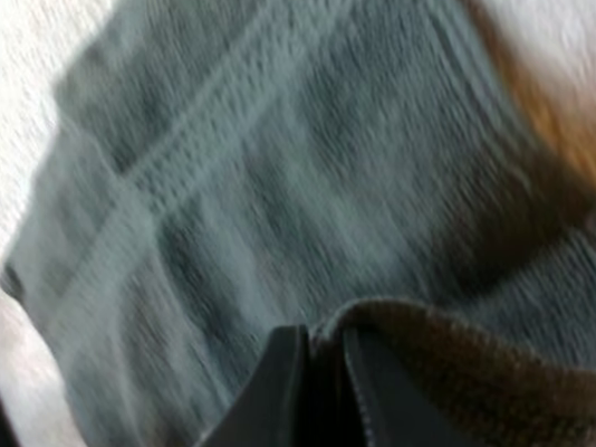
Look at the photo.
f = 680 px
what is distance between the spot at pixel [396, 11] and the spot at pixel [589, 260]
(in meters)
approx. 0.081 m

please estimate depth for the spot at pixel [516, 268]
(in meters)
approx. 0.178 m

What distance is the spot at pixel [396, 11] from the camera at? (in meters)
approx. 0.182 m

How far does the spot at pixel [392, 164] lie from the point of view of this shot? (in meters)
approx. 0.194 m

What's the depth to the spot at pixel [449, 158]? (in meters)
approx. 0.182 m

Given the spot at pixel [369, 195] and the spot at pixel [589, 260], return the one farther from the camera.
the spot at pixel [369, 195]

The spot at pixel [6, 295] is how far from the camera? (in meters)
approx. 0.397 m

